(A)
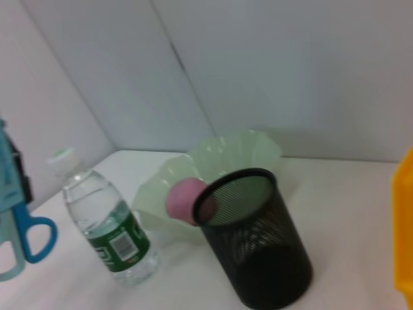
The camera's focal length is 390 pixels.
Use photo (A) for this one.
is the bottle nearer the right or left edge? left
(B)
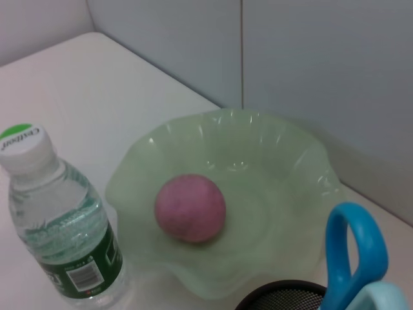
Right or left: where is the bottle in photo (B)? left
